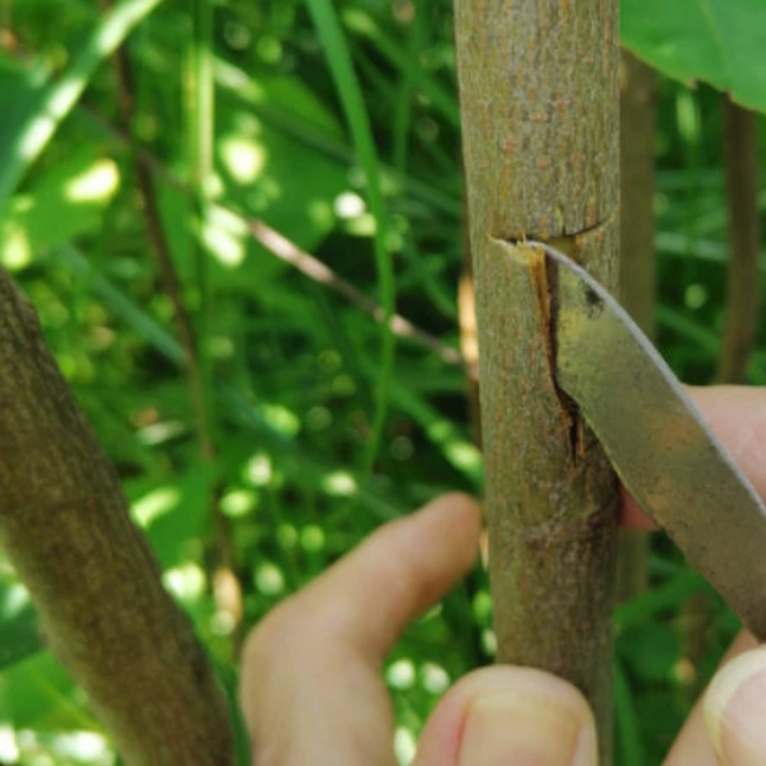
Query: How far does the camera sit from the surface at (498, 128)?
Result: 21.1 cm
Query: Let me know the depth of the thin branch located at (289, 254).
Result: 31.9 cm
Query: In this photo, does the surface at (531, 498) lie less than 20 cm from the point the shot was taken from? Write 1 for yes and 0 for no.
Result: 0
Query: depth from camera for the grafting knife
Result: 22.7 cm
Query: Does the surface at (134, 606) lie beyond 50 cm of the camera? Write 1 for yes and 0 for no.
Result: 0
